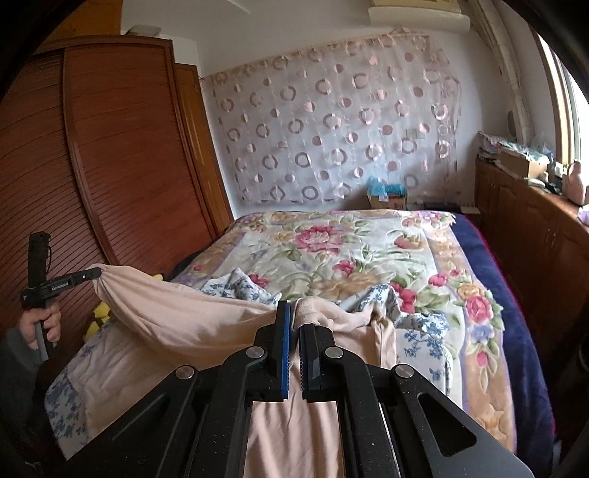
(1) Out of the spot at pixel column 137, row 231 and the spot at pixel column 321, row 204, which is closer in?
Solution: The spot at pixel column 137, row 231, I think.
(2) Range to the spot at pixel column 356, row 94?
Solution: It's about 1.48 meters away.
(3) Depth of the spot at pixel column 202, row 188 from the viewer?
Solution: Its depth is about 1.29 meters.
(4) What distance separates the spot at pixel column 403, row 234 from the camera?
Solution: About 1.09 meters from the camera.
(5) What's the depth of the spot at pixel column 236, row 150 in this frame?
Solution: 2.04 meters or so.
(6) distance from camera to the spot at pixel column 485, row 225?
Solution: Looks like 1.34 meters.
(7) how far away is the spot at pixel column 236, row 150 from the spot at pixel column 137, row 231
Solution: About 1.46 meters.
